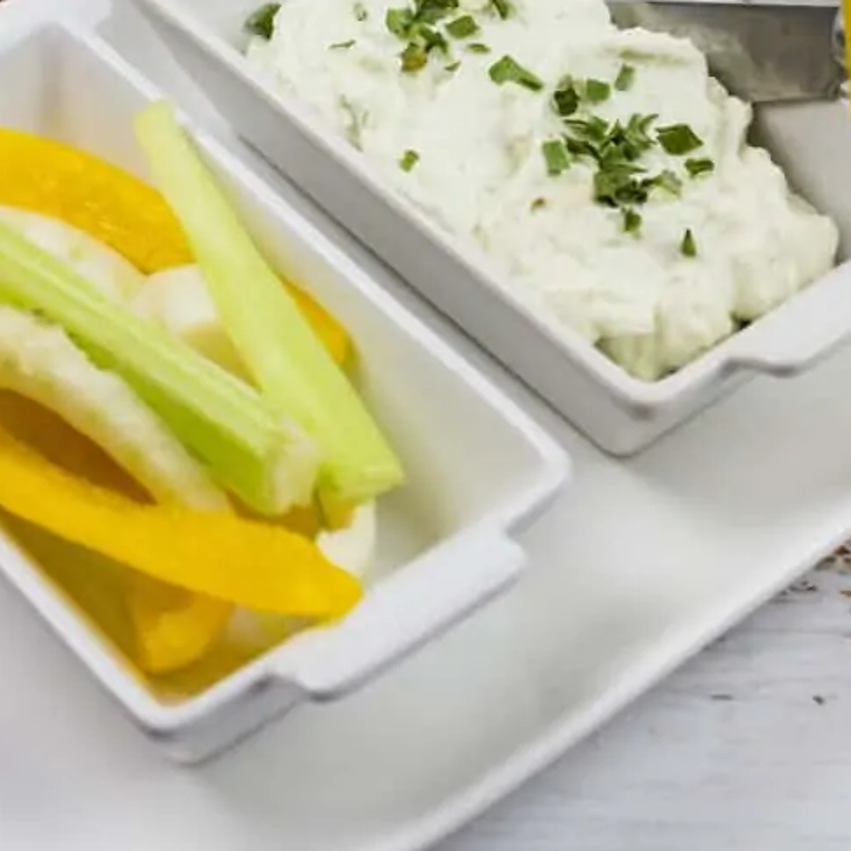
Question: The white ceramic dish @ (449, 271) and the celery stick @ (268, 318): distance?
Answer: 40 mm.

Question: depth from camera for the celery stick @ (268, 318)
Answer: 544 mm.

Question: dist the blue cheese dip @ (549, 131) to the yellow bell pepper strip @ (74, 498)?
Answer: 116 mm.

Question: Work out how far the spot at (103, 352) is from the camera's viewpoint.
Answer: 532 mm.

